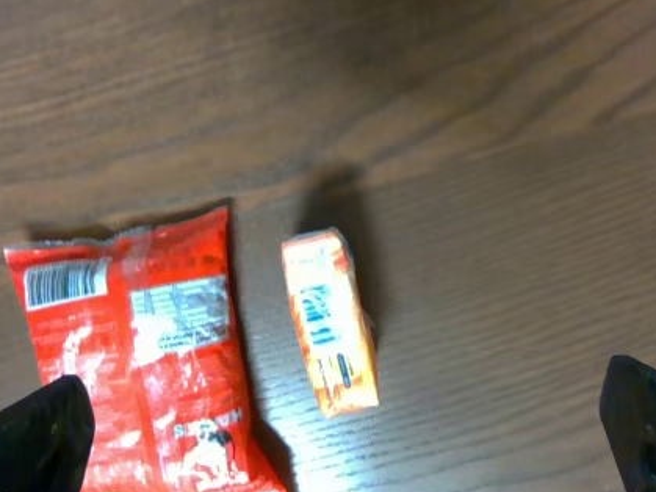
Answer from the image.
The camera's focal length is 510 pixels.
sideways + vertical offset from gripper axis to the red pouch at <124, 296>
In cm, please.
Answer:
9.6 cm left / 5.5 cm down.
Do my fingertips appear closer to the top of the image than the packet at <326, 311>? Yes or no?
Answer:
No.
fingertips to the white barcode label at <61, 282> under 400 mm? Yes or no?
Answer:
Yes.
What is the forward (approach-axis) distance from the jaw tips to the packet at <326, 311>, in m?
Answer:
0.103 m.
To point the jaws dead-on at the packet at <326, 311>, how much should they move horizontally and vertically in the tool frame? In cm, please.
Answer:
0.4 cm left / 4.7 cm down.
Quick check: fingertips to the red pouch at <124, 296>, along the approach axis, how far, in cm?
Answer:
12.5 cm.
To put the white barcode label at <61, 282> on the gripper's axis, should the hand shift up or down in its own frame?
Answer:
Down.
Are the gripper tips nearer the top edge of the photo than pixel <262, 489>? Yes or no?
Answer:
Yes.
